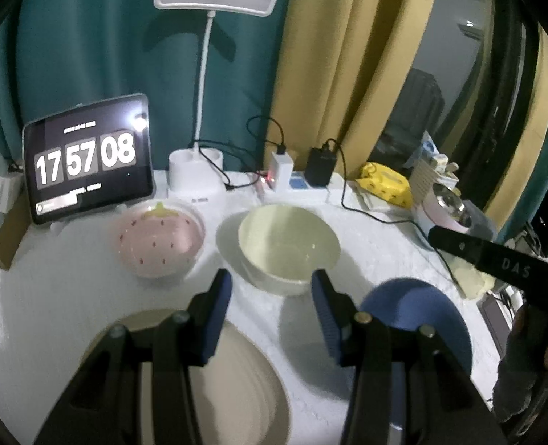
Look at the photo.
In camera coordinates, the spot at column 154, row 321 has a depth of 18 centimetres.
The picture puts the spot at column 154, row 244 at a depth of 27 centimetres.
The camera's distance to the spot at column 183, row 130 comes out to 33 centimetres.
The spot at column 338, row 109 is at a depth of 37 centimetres.
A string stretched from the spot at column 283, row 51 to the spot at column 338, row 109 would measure 15 centimetres.
